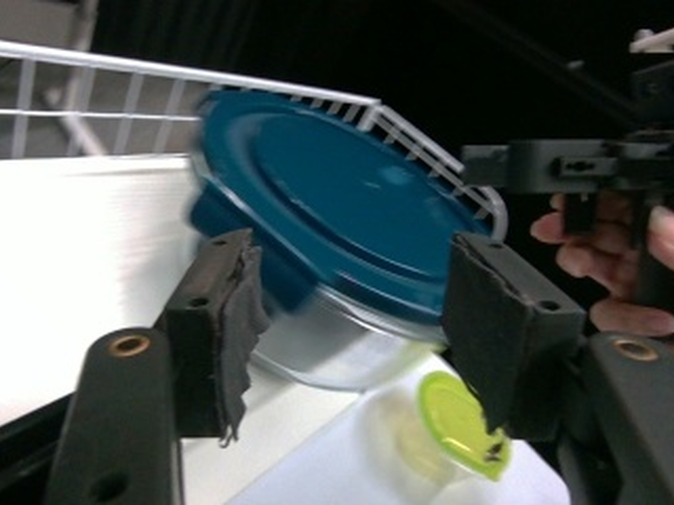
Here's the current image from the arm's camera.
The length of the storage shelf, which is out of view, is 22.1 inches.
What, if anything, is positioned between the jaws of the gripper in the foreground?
A clear container with a blue lid

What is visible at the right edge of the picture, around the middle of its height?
A person's hand

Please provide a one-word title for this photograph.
Containers

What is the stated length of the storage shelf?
The storage shelf is 22.1 inches long.

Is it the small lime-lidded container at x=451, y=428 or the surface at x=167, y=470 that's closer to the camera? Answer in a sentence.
Depth-wise, of the small lime-lidded container at x=451, y=428 and the surface at x=167, y=470, the nearer is the surface at x=167, y=470.

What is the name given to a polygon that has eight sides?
An octagon

